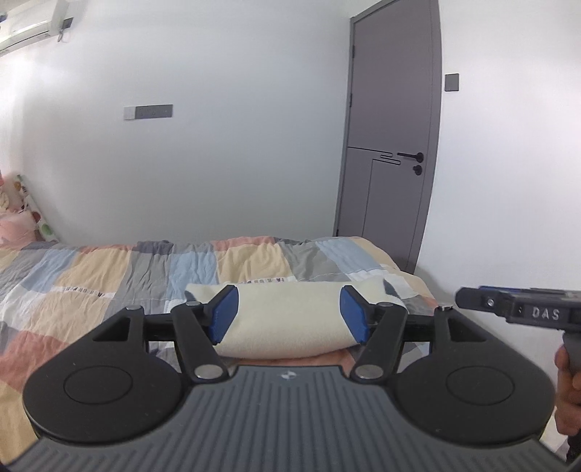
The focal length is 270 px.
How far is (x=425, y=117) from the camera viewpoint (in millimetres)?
1144

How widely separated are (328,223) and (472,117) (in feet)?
4.756

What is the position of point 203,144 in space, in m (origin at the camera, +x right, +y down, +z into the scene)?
(-0.590, -0.574, 1.734)

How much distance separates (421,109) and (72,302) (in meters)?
1.620

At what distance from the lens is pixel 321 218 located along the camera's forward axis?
2166 mm

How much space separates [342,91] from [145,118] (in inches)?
57.58

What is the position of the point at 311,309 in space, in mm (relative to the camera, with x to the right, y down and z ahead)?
(44, 165, 543)

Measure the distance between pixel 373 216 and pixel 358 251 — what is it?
677mm

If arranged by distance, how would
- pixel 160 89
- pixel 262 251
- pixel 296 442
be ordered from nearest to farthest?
pixel 296 442
pixel 262 251
pixel 160 89

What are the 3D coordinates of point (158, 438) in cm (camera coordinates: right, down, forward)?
(-2.5, 4.1, 3.6)

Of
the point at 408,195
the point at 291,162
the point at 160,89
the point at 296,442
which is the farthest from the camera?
the point at 291,162

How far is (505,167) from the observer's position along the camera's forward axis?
76.8cm

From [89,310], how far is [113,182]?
1390 mm

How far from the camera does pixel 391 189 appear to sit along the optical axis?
145.5 centimetres

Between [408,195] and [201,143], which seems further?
[201,143]

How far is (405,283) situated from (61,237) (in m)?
2.281

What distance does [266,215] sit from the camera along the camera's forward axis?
79.64 inches

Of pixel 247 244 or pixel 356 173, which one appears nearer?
pixel 247 244

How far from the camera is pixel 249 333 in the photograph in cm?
49.3

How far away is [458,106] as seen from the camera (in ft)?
3.136

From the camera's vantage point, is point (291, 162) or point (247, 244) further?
point (291, 162)

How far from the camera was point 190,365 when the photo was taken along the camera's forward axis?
2.44 inches

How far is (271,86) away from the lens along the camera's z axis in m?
1.735
